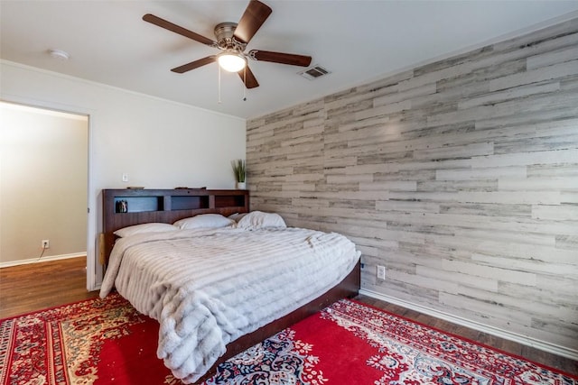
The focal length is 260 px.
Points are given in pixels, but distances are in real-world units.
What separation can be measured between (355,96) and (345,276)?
2088 mm

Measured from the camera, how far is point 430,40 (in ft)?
7.45

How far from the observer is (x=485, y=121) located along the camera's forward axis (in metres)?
2.27

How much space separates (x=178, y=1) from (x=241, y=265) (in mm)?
1896

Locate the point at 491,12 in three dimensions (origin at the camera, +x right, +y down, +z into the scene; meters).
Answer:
(1.47, -1.31, 1.91)

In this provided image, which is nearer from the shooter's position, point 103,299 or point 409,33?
point 409,33

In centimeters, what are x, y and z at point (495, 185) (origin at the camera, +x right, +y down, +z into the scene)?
(173, -6, 221)

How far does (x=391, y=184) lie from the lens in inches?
112

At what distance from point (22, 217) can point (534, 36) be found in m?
6.75

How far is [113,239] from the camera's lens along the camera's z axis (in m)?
3.12

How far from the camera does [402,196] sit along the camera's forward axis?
276 centimetres

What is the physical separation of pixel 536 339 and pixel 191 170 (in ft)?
13.9

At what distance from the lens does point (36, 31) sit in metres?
2.15

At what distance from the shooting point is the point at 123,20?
2.00 metres

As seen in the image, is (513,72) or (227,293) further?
(513,72)

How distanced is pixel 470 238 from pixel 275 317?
1.82 metres

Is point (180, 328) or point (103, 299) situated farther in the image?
point (103, 299)

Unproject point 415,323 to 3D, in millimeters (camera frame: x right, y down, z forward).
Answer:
(1150, 1186, 2389)

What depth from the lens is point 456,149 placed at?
242cm

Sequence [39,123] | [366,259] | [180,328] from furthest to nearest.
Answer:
[39,123] → [366,259] → [180,328]

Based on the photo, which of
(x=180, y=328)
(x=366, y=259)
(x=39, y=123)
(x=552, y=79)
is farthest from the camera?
(x=39, y=123)

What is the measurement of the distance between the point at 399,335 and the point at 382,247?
0.94 meters

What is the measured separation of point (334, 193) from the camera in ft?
11.0
